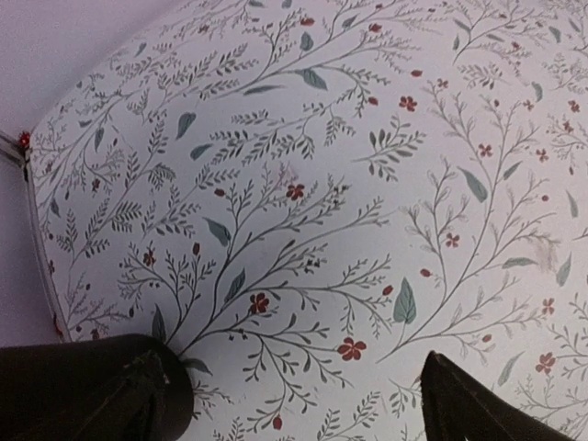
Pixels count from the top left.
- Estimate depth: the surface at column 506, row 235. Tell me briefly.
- 0.206 m from the camera.
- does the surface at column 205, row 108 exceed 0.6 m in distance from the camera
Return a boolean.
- False
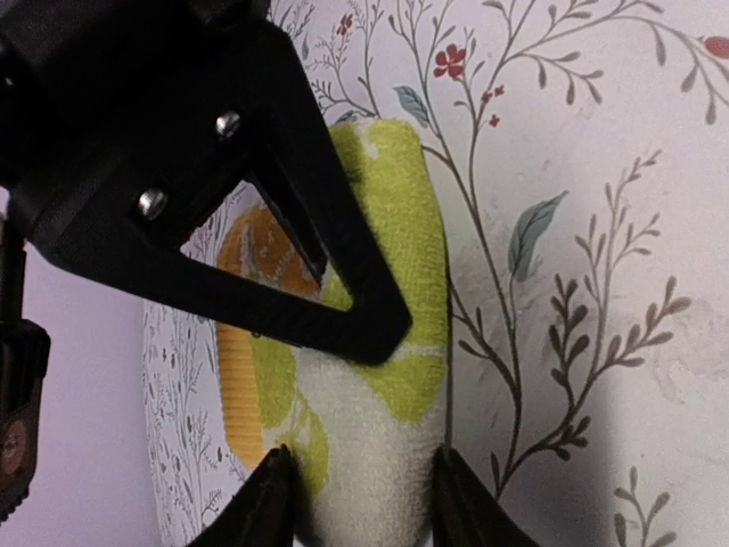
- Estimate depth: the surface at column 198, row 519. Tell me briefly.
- 0.278 m from the camera.
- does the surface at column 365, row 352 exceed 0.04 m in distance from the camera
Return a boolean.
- True
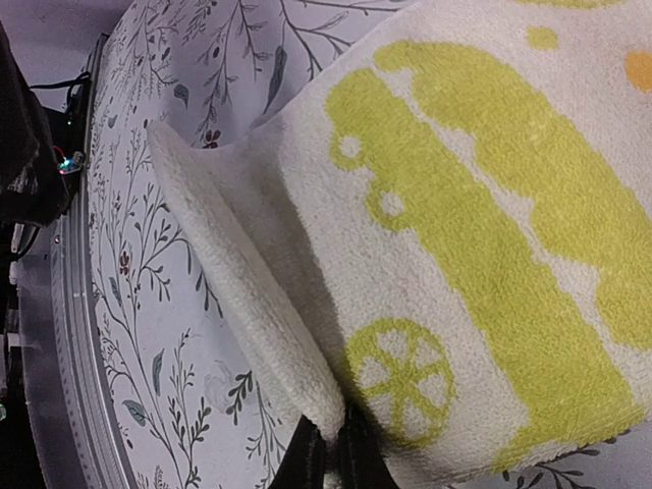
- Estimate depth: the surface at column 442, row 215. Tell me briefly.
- 0.079 m from the camera.
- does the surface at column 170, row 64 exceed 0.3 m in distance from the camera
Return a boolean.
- False
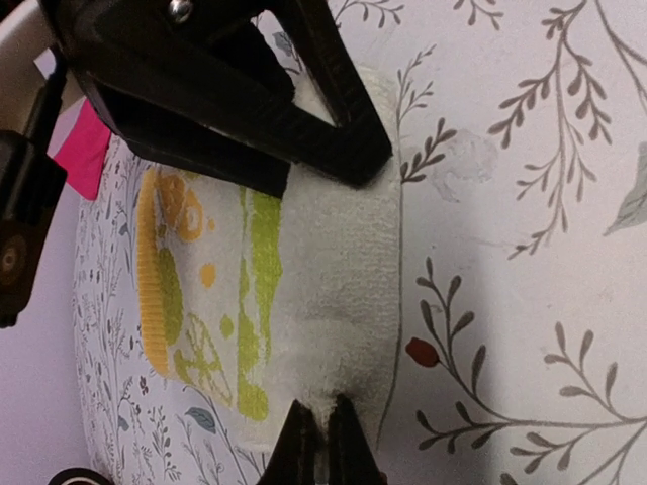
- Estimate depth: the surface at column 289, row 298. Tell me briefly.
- 0.106 m from the camera.
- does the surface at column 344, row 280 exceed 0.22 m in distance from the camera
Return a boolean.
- False
